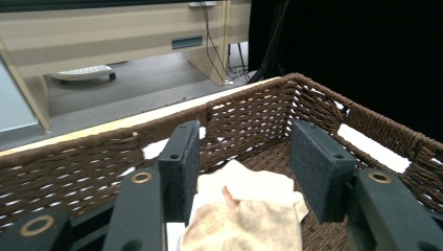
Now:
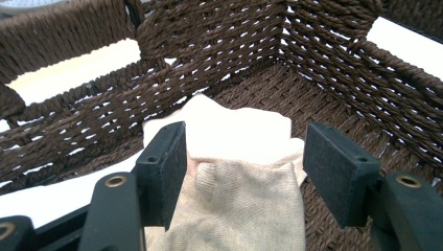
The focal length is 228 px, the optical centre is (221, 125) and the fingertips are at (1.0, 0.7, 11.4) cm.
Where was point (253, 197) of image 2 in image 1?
[272, 222]
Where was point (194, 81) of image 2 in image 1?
[231, 151]
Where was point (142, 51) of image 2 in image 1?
[207, 133]
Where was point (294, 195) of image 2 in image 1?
[295, 221]
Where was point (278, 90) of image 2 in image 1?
[284, 160]
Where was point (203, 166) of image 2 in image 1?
[243, 202]
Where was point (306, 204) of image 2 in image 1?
[304, 236]
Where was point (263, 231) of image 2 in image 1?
[277, 245]
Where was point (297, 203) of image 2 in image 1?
[297, 226]
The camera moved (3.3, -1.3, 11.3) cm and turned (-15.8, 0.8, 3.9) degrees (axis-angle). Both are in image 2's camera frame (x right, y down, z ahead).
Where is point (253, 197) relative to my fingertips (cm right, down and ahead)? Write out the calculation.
Match in image 1: (272, 222)
Lens distortion: small
Without the rotation = (272, 222) rotated by (15.8, -0.8, -3.9) degrees = (269, 151)
Shift in y = 151 − 197 = -46 px
Pixels from centre = 151 − 125 = 26 px
Depth = (focal length × move down − pixels from centre × move ahead) / shift = (228 × (-1.3) − 26 × 11.3) / (-46) = (-296.4 − 293.8) / (-46) = -590.2 / (-46) = 12.8 cm
Right of the camera = (x − centre x) × depth / focal length = (253 − 221) × 12.8 / 228 = 1.8 cm
Down from the camera = (y − centre y) × depth / focal length = (197 − 125) × 12.8 / 228 = 4.0 cm
From the fingertips = (right, down, depth) − fingertips = (1.8, 4.0, 12.8) − (1.0, 0.7, 11.4) = (0.8, 3.3, 1.4) cm
Between the fingers? no
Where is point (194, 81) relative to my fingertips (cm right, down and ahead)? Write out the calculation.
Match in image 1: (231, 151)
Lens distortion: small
Without the rotation = (231, 151) rotated by (15.8, -0.8, -3.9) degrees = (227, 87)
Shift in x = 227 − 194 = 33 px
Pixels from centre = 227 − 221 = 6 px
Depth = (focal length × move right − pixels from centre × move ahead) / shift = (228 × 3.3 − 6 × 11.3) / 33 = (752.4 − 67.8) / 33 = 684.6 / 33 = 20.7 cm
Right of the camera = (x − centre x) × depth / focal length = (194 − 221) × 20.7 / 228 = -2.5 cm
Down from the camera = (y − centre y) × depth / focal length = (81 − 125) × 20.7 / 228 = -4.0 cm
From the fingertips = (right, down, depth) − fingertips = (-2.5, -4.0, 20.7) − (1.0, 0.7, 11.4) = (-3.5, -4.7, 9.3) cm
Between the fingers? no
